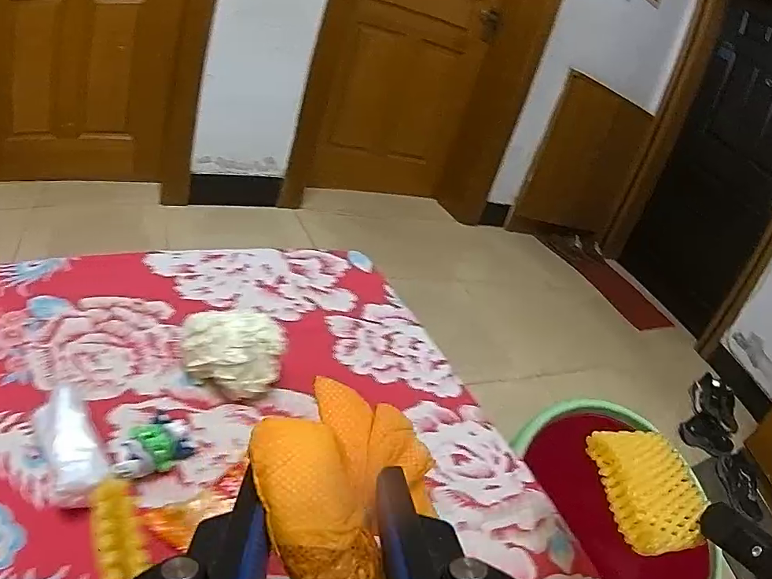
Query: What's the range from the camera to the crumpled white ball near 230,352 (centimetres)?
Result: 28.0
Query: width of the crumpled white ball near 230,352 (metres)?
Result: 0.064
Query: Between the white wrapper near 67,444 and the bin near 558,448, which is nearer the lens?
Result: white wrapper
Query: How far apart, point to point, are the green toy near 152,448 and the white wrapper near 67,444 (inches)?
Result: 1.8
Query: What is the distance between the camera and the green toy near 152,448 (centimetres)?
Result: 23.9
